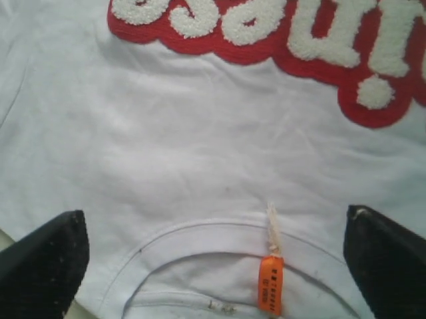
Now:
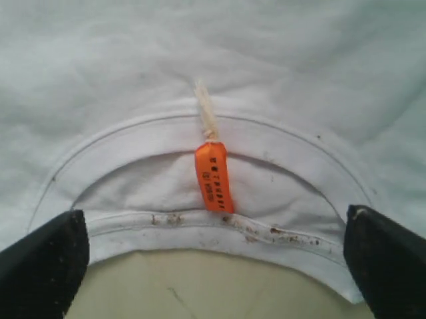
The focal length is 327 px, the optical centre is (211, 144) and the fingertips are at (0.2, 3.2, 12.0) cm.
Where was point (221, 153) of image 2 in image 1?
[281, 266]
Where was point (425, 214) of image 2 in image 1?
out of view
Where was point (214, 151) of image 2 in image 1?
[276, 264]
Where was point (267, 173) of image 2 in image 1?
[315, 289]
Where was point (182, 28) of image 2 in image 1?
[264, 162]
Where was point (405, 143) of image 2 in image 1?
out of view
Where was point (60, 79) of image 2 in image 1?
[166, 178]
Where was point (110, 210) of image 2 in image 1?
[177, 286]
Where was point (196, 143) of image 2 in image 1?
[260, 250]
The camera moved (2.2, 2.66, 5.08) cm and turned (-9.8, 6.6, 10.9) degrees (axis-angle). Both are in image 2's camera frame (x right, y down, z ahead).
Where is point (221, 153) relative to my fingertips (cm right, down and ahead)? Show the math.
In image 1: (281, 266)
Lens distortion: small
Corrected for the turn = (281, 266) rotated by (9.8, -6.6, -10.9) degrees = (256, 193)
Parallax in y = 193 - 153 = 40 px
Pixels from centre = 193 - 144 = 49 px
Depth = (focal length · move down - pixels from centre · move ahead) / parallax = (327 · 2.66 - 49 · 5.08) / 40 = (869.82 - 248.92) / 40 = 620.9 / 40 = 15.5 cm
Right of the camera = (x - centre x) · depth / focal length = (221 - 211) · 15.5 / 327 = 0.5 cm
Down from the camera = (y - centre y) · depth / focal length = (153 - 144) · 15.5 / 327 = 0.4 cm
From the fingertips = (right, down, depth) - fingertips = (0.5, 0.4, 15.5) - (0.2, 3.2, 12.0) = (0.3, -2.8, 3.5) cm
Would closing now pinch that exact spot? no
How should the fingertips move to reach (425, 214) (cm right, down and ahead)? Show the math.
In image 1: out of view, so can't triangulate
Depth ≈ 17.1 cm
Right of the camera ≈ 11.0 cm
Down from the camera ≈ 3.6 cm
From the fingertips = (right, down, depth) - fingertips = (11.0, 3.6, 17.1) - (0.2, 3.2, 12.0) = (10.8, 0.4, 5.1) cm
Would closing now pinch that exact spot? no
